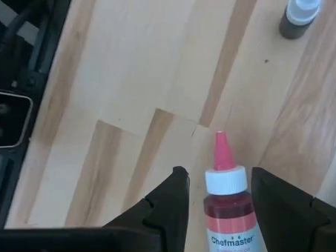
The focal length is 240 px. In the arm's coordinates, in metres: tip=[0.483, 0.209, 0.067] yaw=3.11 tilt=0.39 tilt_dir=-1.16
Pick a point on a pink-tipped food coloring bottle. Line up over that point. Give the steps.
Pink-tipped food coloring bottle: pixel (228, 211)
Spot straight below the gripper: (225, 163)
Gap right in the picture ≈ 0.003 m
Gap up in the picture ≈ -0.026 m
Picture right, in the arm's axes = (cos(yaw), sin(yaw)) = (cos(3.11), sin(3.11)) = (-1.000, 0.032)
Picture up, in the arm's axes = (-sin(yaw), cos(yaw)) = (-0.032, -1.000)
Move = gap right × picture right + gap up × picture up = 0.003 × (-1.000, 0.032) + (-0.026) × (-0.032, -1.000) = (-0.002, 0.026) m
Goal = tip + move = (0.483, 0.209) + (-0.002, 0.026) = (0.481, 0.235) m
Distance to move = √((-0.002)² + 0.026²) = 0.026 m
Lined up before moving (within 0.02 m)? 0.026 ≥ 0.02, so no
